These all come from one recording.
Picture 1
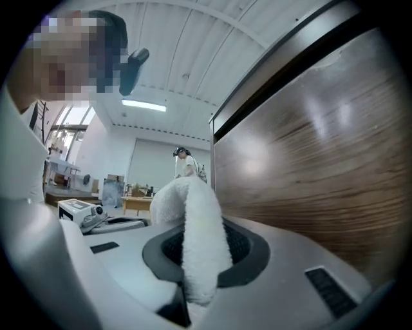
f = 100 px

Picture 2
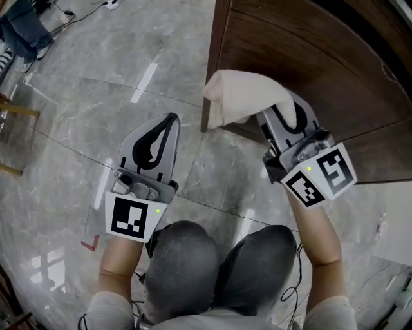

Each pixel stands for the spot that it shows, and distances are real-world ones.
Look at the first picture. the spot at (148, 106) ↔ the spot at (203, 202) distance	2.92m
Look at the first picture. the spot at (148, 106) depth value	2.05m
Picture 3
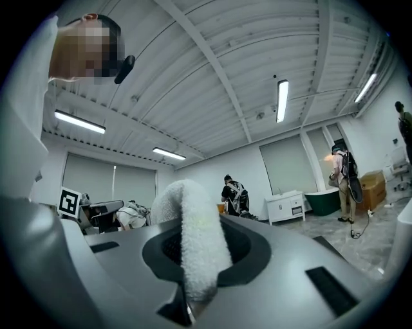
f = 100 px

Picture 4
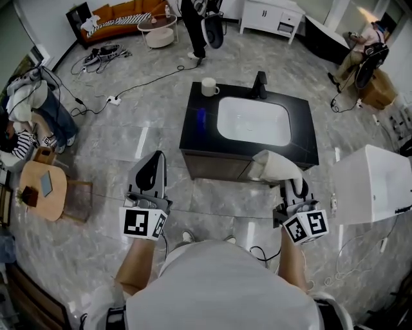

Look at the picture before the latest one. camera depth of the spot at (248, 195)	3.06m
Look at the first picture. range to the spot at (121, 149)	2.97m
